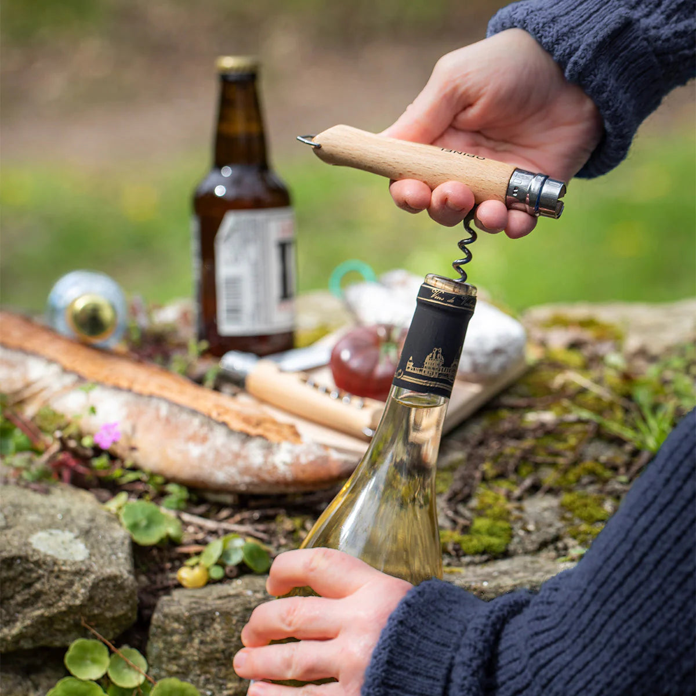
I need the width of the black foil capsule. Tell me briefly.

Close to 2.5 cm.

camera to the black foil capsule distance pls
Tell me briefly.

56.2 cm or so.

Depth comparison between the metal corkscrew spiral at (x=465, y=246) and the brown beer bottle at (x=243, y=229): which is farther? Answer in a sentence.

The brown beer bottle is deeper.

